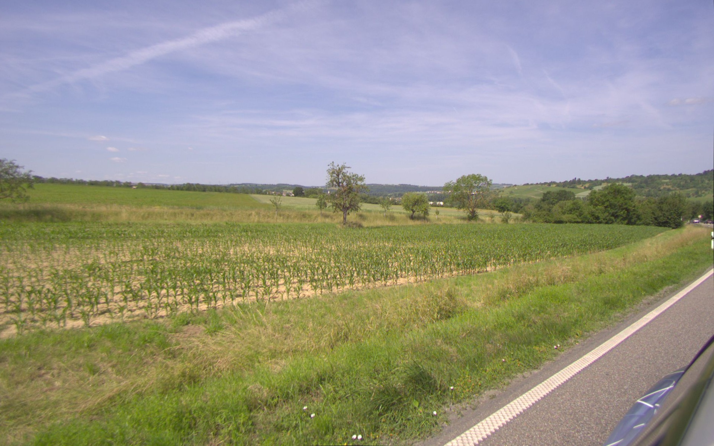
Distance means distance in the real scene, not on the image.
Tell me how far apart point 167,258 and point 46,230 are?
11.6 m

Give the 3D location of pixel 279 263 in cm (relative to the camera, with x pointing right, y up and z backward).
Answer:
(-239, -142, -1214)

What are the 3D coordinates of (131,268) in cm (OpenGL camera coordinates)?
(-644, -140, -1077)

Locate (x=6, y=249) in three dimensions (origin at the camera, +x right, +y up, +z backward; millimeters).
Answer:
(-11797, -1005, -12602)

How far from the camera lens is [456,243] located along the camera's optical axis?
76.2 feet

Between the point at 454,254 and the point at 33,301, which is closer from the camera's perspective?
the point at 33,301

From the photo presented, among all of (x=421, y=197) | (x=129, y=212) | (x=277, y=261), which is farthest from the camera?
(x=421, y=197)

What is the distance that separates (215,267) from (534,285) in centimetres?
862

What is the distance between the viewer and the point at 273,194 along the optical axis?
157ft

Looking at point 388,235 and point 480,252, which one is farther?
point 388,235

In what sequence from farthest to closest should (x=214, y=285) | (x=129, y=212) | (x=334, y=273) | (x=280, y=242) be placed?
1. (x=129, y=212)
2. (x=280, y=242)
3. (x=334, y=273)
4. (x=214, y=285)

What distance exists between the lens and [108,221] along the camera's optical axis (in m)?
26.8

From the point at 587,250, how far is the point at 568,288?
63.2 feet

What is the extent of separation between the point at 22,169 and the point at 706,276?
128 ft

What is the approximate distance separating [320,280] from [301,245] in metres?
7.16

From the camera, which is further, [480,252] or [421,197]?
[421,197]

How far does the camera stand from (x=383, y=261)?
1399 cm

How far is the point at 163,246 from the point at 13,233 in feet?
26.5

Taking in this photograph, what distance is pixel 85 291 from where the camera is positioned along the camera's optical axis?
751cm

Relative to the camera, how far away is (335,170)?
125 feet

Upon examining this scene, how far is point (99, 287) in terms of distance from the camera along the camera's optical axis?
774 centimetres

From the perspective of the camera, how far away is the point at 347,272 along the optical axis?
11.0 m

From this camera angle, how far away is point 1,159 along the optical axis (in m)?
27.0
